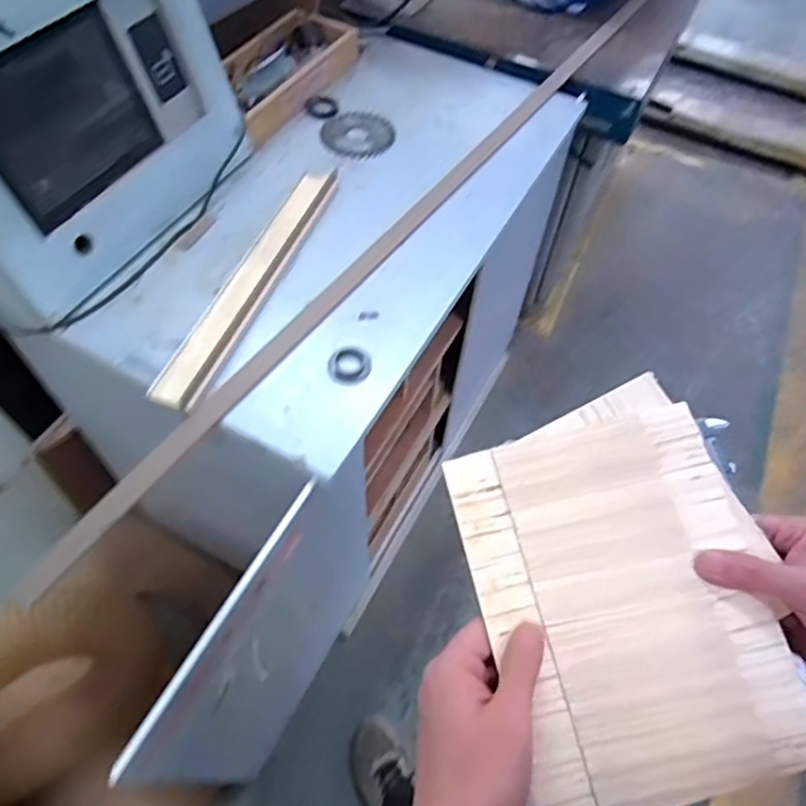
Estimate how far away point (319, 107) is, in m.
1.11
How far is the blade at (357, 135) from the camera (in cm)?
109.1
